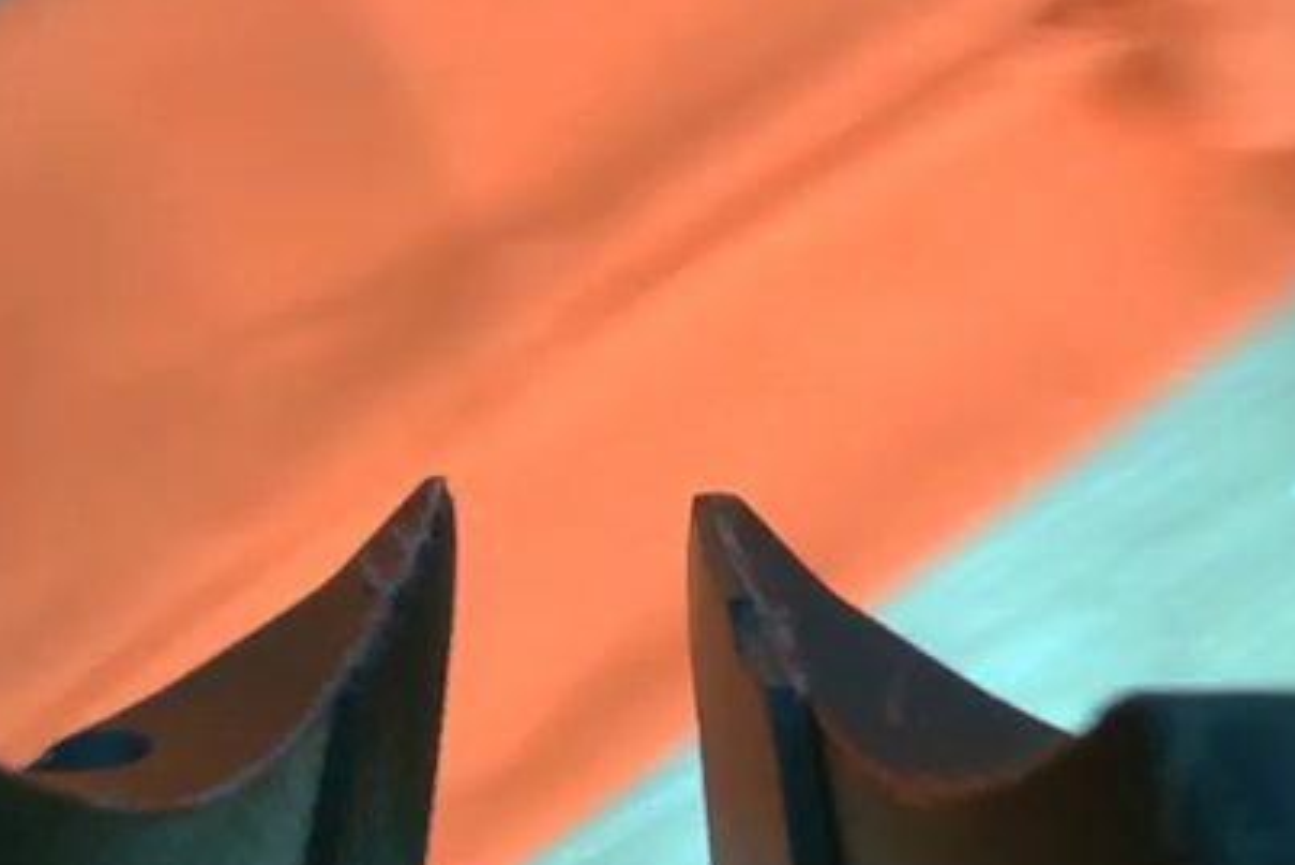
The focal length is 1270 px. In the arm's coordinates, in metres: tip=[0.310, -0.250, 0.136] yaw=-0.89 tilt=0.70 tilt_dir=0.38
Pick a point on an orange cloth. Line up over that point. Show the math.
Orange cloth: at (814, 33)
Spot straight below the gripper: (441, 319)
Offset right in the picture: about 0.080 m
Offset up in the picture: about 0.059 m
Picture right, in the arm's axes = (cos(yaw), sin(yaw)) = (cos(-0.89), sin(-0.89)) = (0.629, -0.777)
Picture up, in the arm's axes = (-sin(yaw), cos(yaw)) = (0.777, 0.629)
Move = offset right * picture right + offset up * picture up = 0.080 * (0.629, -0.777) + 0.059 * (0.777, 0.629) = (0.096, -0.025) m
Target = tip + move = (0.310, -0.250) + (0.096, -0.025) = (0.406, -0.275) m
Distance to move = sqrt(0.096^2 + (-0.025)^2) = 0.099 m
Lined up before moving (within 0.02 m)? 0.099 >= 0.02, so no
